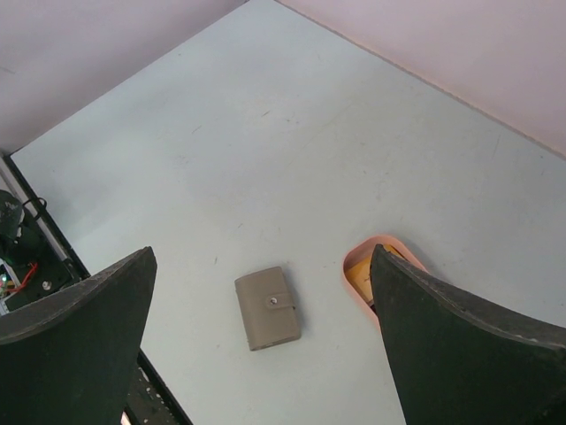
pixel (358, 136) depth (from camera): 71.2 centimeters
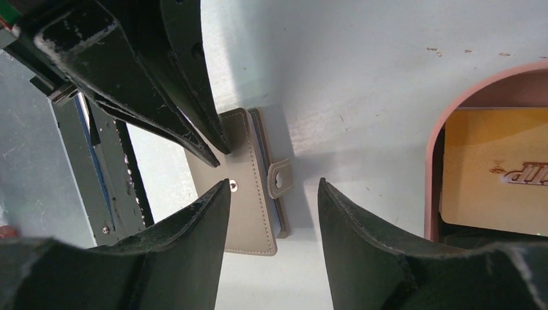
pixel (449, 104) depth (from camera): 14.8 centimeters
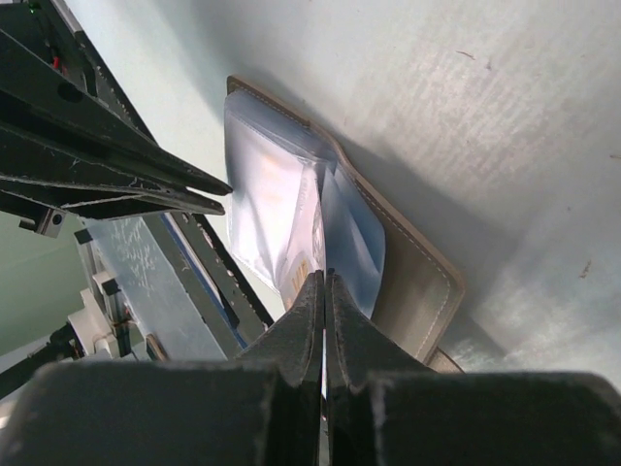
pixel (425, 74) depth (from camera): 13.1 centimeters
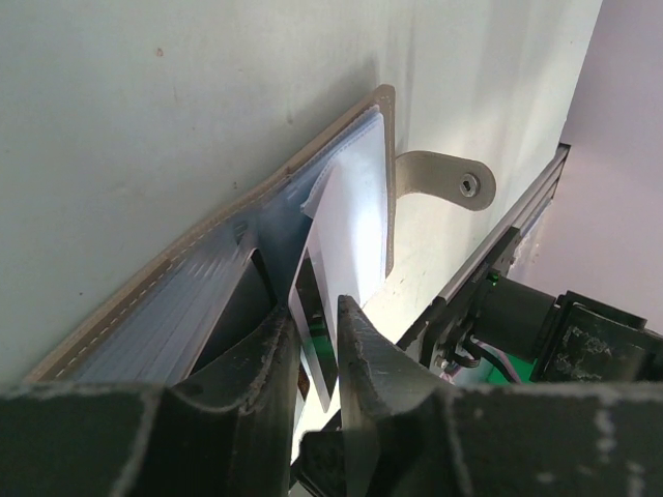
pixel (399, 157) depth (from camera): 19.4 centimeters
